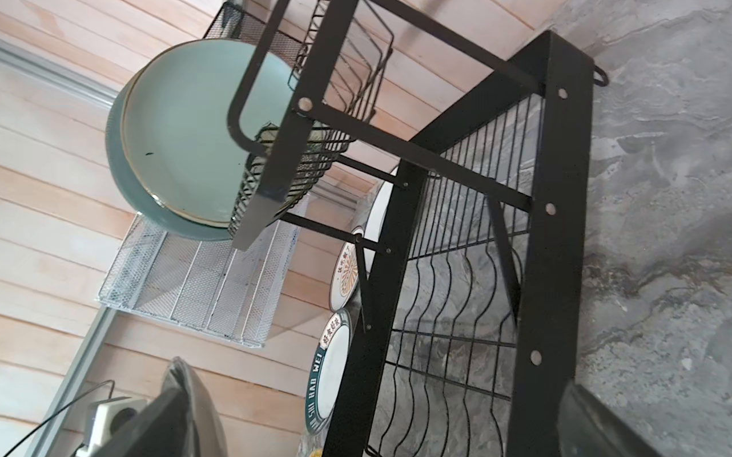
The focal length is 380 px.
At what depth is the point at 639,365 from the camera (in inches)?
9.48

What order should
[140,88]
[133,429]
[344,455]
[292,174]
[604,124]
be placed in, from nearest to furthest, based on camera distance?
[133,429]
[292,174]
[604,124]
[140,88]
[344,455]

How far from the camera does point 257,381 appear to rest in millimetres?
867

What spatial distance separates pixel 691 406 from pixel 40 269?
97.9 cm

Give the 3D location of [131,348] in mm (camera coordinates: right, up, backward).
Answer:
(-465, -218, -791)

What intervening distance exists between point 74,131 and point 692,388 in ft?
3.488

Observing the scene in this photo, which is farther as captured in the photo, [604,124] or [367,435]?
[367,435]

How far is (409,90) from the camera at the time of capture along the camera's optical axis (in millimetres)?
647

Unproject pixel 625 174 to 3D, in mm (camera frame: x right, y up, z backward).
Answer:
(198, 40, -286)

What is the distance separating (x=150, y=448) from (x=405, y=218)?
19.10 inches

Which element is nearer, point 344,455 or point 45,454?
point 344,455

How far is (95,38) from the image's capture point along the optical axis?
72.7 centimetres

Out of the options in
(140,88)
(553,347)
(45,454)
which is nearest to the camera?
(553,347)

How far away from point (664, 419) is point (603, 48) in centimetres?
29.0

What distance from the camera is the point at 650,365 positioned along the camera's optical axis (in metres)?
0.236

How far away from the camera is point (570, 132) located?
292 millimetres

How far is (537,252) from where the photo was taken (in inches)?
10.26

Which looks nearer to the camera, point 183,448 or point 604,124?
point 183,448

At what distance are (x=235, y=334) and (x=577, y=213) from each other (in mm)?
642

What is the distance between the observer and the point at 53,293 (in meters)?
0.764

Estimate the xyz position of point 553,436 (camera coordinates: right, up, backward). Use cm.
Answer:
(11.3, -11.6, -24.2)

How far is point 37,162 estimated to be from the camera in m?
0.797

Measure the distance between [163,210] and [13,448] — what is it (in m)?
0.600
